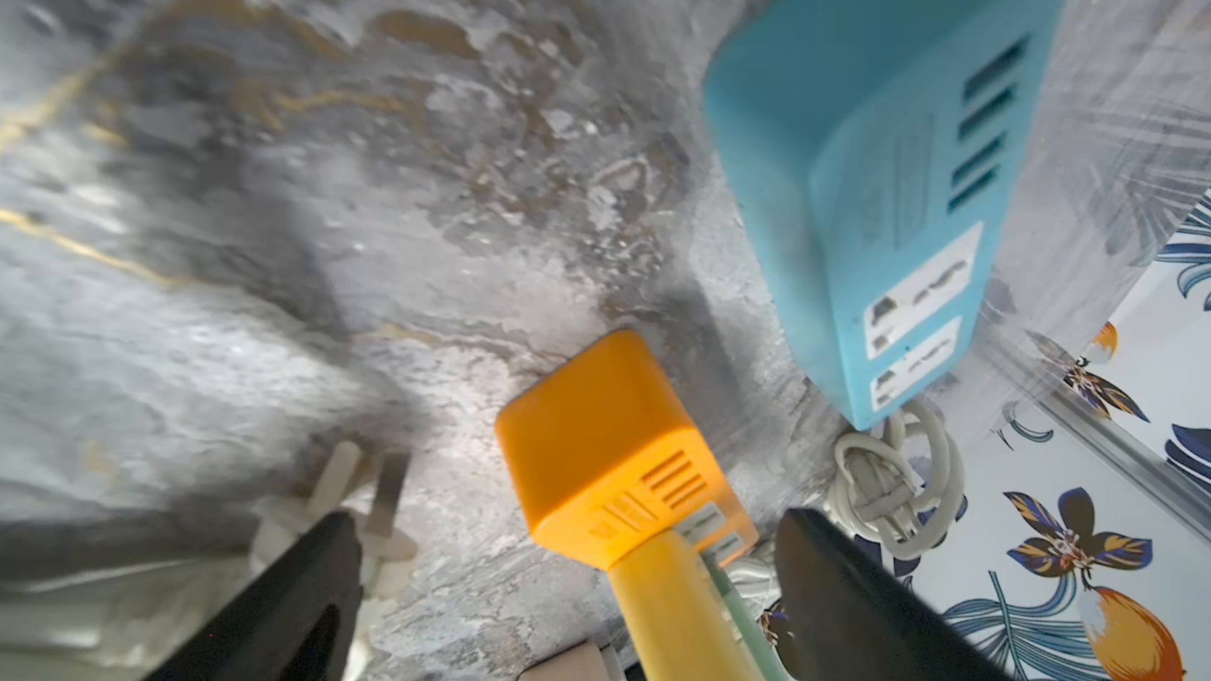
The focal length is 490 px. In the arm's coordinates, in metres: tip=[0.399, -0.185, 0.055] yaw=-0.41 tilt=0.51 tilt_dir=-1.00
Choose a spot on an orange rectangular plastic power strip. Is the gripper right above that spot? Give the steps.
Orange rectangular plastic power strip: pixel (589, 432)
Spot straight below the gripper: (501, 367)
Offset right in the image ≈ 0.016 m
Offset up in the image ≈ -0.012 m
Image right, in the arm's axes = (cos(yaw), sin(yaw)) = (cos(-0.41), sin(-0.41)) = (0.917, -0.399)
Image up, in the arm's axes = (-sin(yaw), cos(yaw)) = (0.399, 0.917)
Move = offset right · image right + offset up · image up = 0.016 · (0.917, -0.399) + (-0.012) · (0.399, 0.917) = (0.010, -0.017) m
New position = tip + move = (0.399, -0.185) + (0.010, -0.017) = (0.409, -0.202) m
Length of the move = √(0.010² + (-0.017)²) = 0.01972 m
Lined up (within 0.02 m)? 0.01972 < 0.02, so yes
